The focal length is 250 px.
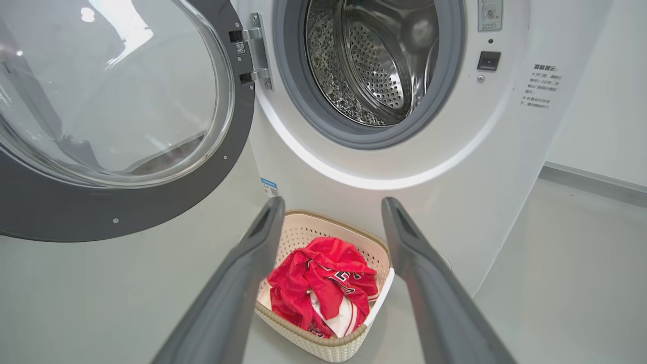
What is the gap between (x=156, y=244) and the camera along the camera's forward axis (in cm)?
69.3

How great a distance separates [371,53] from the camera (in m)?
0.71

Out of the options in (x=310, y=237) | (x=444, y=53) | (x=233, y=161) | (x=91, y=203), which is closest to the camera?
(x=444, y=53)

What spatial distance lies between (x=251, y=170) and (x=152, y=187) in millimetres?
596

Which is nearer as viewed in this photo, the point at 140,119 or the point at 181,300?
the point at 140,119

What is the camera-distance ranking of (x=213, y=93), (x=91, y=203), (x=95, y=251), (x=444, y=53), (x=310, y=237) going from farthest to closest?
(x=95, y=251), (x=310, y=237), (x=213, y=93), (x=91, y=203), (x=444, y=53)

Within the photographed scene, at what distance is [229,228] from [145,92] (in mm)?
454

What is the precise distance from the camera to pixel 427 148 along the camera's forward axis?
0.38m

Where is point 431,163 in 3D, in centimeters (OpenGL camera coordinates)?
(17.1, 5.4, -38.8)

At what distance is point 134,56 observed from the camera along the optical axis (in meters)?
0.32

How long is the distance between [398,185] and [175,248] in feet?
2.02

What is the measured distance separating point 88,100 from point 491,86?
0.49 meters

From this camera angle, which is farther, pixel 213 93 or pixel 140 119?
pixel 213 93

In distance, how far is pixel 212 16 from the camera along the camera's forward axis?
0.38 m

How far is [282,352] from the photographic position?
0.46m

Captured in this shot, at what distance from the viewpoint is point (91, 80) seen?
294mm

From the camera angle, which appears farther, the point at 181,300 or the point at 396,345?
the point at 181,300

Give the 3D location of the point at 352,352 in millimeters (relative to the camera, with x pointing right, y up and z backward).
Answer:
(52, -261, -412)

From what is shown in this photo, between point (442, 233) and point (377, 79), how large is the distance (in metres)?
0.51

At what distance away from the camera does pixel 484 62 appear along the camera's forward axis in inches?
11.21

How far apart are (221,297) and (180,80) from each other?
1.370 feet

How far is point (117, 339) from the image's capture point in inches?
19.05

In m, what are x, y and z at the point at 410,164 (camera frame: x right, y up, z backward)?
(0.146, 0.056, -0.410)
